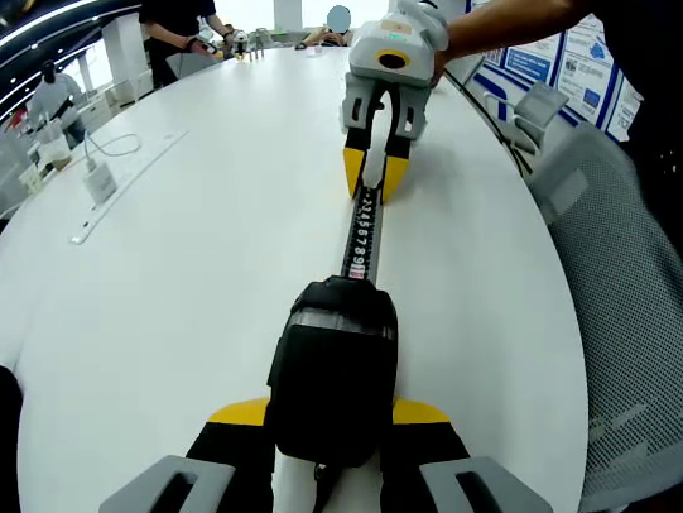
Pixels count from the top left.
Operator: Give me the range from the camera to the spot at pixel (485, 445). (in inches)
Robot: 5.1 inches
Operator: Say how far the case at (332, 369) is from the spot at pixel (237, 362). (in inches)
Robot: 4.4 inches
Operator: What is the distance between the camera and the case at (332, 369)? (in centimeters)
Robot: 8.2 centimeters
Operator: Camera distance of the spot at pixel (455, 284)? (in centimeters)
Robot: 21.2 centimeters
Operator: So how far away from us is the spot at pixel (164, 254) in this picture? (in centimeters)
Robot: 22.1 centimeters
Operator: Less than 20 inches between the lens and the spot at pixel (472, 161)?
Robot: Yes
